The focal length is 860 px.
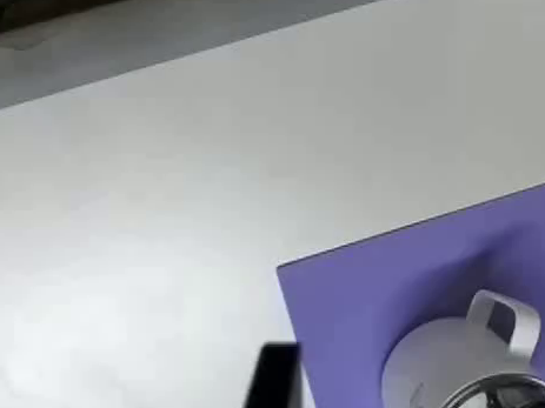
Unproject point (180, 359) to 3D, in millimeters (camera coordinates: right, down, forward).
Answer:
(-53, 91, 507)

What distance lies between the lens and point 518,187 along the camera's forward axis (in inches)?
20.07

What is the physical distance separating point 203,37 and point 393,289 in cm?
18.0

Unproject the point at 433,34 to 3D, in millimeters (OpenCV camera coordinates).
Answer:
(91, -95, 487)

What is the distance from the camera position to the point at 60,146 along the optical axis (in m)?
0.48

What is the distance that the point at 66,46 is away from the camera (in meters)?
0.48

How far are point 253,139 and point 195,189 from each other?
0.04m

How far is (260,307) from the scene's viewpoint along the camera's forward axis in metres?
0.51

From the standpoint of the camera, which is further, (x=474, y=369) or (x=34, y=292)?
(x=34, y=292)

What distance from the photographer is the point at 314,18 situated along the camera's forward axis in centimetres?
47.9

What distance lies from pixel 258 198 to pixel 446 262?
0.395 ft

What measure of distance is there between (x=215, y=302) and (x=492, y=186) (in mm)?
177

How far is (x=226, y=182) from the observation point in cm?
49.0

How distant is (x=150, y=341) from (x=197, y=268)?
0.05 meters

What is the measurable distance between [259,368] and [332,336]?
37.5 cm

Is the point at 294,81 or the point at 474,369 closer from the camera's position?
the point at 474,369

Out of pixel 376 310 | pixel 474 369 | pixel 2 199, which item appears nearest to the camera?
pixel 474 369

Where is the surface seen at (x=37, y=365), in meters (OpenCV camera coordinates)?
(-0.131, 0.091, 0.498)

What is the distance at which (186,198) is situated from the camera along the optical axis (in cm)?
48.9

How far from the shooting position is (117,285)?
494mm

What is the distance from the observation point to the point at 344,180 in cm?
49.7

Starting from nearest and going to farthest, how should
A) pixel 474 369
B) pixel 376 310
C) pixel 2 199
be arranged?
pixel 474 369 < pixel 2 199 < pixel 376 310
